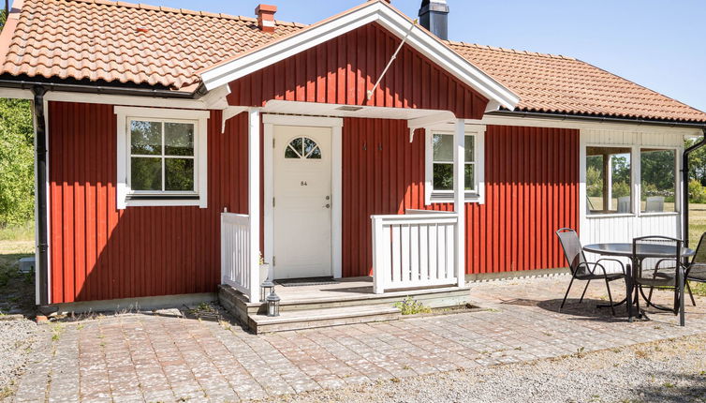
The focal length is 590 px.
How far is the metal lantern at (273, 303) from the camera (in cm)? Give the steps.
Edges: (273, 287), (275, 316)
Physical span ≈ 33.6 cm
Span in pixels = √((275 - 273)² + (316 - 287)²) = 29 px
Distance from the camera = focal length × physical span / span in pixels = 590 × 33.6 / 29 = 683.6 cm
